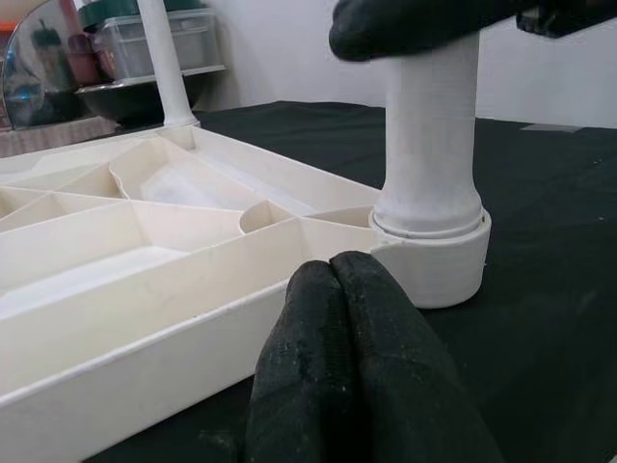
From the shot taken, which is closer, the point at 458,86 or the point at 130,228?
the point at 458,86

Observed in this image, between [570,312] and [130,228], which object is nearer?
[570,312]

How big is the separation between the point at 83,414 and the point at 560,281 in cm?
21.4

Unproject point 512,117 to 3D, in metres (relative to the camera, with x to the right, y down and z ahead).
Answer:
(0.265, -0.150, 0.522)

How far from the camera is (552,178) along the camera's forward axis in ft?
1.088

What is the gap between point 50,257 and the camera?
0.258 metres

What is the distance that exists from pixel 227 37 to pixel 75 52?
524mm

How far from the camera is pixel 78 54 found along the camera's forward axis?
1.207 meters

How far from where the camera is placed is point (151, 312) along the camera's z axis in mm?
176

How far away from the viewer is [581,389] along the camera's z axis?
0.469ft

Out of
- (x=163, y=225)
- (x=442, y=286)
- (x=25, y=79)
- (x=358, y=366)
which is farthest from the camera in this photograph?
(x=25, y=79)

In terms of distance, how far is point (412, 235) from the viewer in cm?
17.8

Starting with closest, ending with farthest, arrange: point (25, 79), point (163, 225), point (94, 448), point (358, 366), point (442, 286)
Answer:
point (358, 366)
point (94, 448)
point (442, 286)
point (163, 225)
point (25, 79)

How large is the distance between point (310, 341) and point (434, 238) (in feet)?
0.413

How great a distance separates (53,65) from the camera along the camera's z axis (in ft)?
3.850

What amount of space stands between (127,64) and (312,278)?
106.5 cm

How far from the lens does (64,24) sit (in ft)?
3.839

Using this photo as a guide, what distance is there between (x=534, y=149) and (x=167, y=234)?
36.9 centimetres

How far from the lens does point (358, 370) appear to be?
63mm

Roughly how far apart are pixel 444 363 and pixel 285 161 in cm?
25.5

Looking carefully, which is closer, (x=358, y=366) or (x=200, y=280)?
(x=358, y=366)

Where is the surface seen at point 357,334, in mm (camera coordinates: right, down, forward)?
(7, 18, 67)

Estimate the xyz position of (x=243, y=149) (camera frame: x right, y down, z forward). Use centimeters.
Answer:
(-6.4, -7.5, 36.1)
